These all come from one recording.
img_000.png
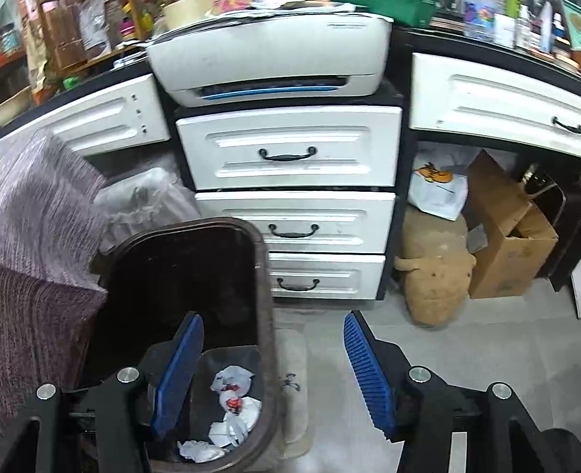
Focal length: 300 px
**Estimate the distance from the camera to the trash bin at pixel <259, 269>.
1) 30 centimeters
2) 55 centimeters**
1

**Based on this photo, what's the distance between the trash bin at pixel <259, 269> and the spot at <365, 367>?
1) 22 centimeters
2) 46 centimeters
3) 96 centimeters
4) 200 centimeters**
1

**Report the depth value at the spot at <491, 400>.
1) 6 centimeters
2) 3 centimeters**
1

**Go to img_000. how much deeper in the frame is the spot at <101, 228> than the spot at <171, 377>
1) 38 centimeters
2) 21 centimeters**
2

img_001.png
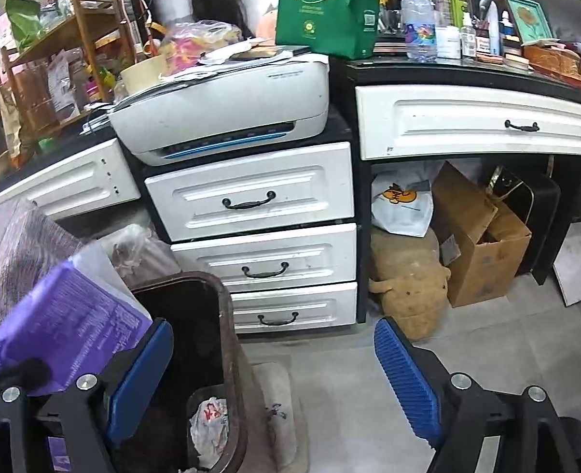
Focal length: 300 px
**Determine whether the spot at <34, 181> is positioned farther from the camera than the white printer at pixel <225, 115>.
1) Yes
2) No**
1

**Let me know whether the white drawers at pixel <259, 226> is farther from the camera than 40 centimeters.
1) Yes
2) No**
1

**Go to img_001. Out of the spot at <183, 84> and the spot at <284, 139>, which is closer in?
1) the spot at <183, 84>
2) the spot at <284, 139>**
1

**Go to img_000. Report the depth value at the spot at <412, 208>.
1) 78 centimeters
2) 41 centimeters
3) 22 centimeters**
1

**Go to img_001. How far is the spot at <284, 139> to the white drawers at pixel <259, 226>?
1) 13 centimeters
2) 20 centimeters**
2

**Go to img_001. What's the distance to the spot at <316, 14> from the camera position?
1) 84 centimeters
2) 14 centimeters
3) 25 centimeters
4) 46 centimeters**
4

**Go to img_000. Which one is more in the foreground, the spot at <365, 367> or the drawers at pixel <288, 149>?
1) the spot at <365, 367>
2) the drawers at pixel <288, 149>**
1

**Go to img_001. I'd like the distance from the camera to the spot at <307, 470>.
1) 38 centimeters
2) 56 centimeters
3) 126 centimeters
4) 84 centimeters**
2

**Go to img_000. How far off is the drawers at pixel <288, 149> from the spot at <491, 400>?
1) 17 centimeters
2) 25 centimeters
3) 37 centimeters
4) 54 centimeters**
4

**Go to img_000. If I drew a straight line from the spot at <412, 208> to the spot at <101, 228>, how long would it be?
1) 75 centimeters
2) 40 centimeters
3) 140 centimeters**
1

